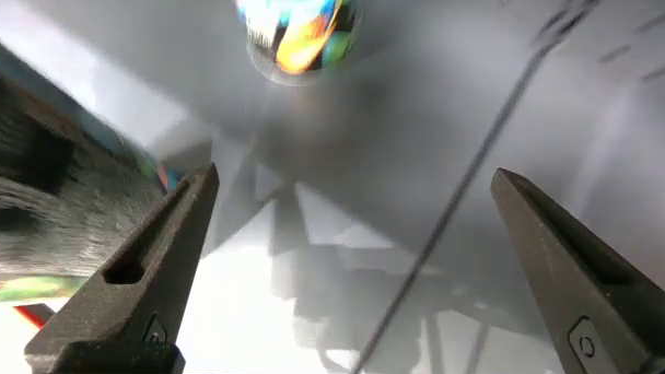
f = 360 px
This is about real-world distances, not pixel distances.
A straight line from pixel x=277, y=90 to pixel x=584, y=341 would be twenty centimetres long.
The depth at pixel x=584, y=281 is eight centimetres.
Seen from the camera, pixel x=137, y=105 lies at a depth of twenty-two centimetres.
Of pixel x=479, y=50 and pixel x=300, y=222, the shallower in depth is pixel x=300, y=222.
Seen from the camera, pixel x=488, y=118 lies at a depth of twenty-three centimetres.
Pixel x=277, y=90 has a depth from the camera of twenty-three centimetres.
